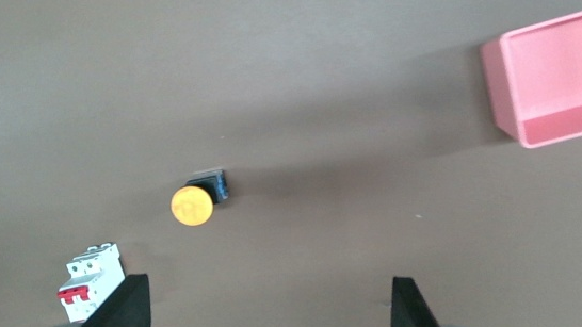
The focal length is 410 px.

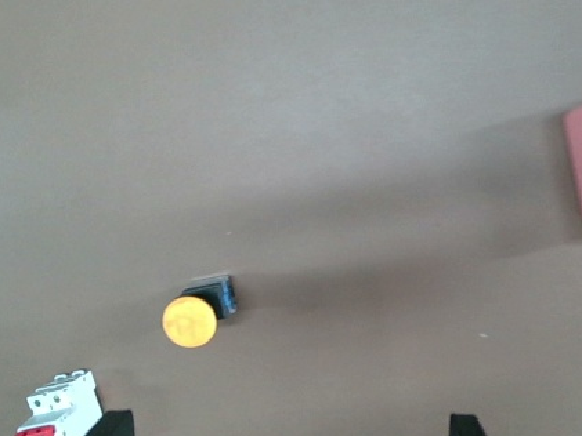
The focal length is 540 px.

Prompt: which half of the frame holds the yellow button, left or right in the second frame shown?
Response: left

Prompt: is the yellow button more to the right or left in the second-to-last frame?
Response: left

